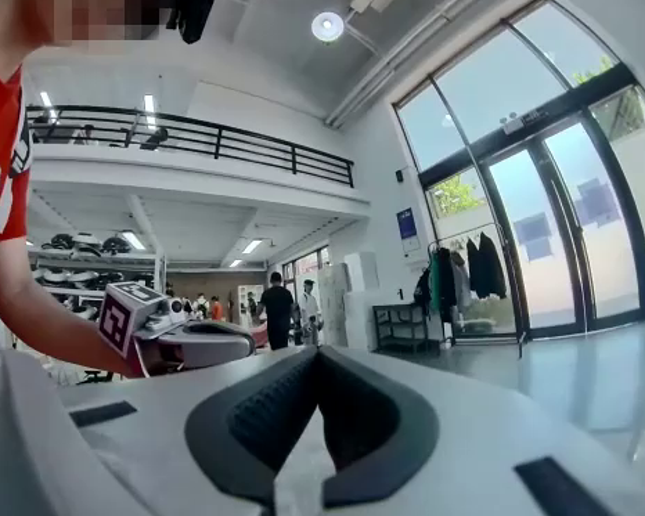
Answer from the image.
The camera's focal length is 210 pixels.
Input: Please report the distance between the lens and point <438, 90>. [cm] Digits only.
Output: 272.9
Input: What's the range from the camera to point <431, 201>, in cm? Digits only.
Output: 318.4
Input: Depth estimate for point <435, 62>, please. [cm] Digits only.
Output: 250.8
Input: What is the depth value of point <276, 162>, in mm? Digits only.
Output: 3303
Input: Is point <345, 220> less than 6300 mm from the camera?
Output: Yes
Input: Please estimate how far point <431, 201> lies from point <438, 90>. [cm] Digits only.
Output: 204.5
